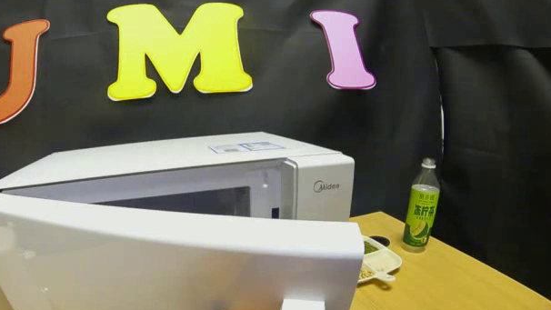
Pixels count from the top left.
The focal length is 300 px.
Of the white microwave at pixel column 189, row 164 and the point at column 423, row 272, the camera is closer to the white microwave at pixel column 189, row 164.
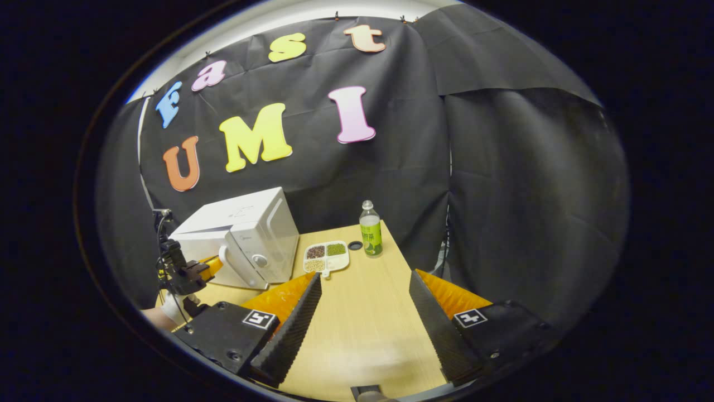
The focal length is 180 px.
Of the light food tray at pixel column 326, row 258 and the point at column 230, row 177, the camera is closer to the light food tray at pixel column 326, row 258.
